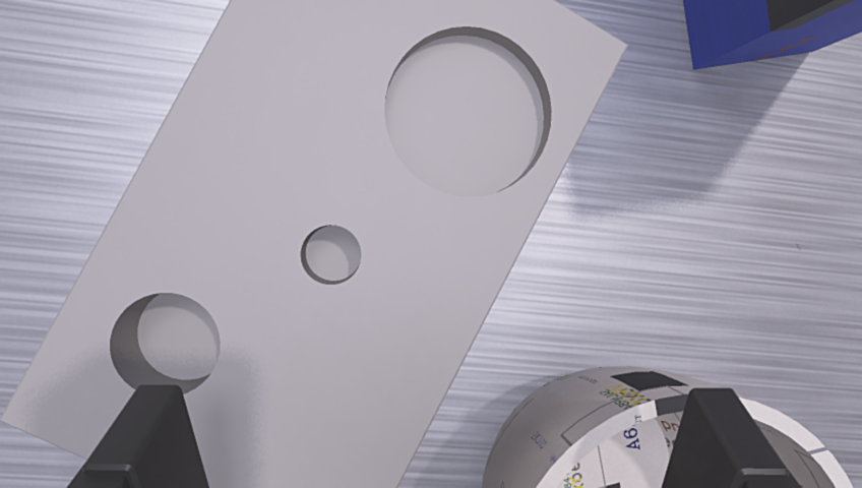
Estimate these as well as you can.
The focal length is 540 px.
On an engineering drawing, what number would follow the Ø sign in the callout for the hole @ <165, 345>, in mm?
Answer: 20 millimetres.
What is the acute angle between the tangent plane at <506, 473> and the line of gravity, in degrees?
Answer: 3 deg.
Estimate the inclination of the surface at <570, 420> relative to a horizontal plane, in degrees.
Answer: 89 deg.
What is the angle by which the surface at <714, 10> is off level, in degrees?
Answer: 90 deg.
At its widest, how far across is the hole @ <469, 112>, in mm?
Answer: 34 millimetres.
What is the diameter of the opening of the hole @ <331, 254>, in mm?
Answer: 12 millimetres.
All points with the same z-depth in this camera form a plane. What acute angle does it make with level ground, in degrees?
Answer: 7 deg.
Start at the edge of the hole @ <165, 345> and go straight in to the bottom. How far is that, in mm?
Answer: 13 millimetres.
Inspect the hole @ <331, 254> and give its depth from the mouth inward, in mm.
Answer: 9 millimetres.
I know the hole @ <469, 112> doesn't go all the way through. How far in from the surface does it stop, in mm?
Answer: 5 millimetres.
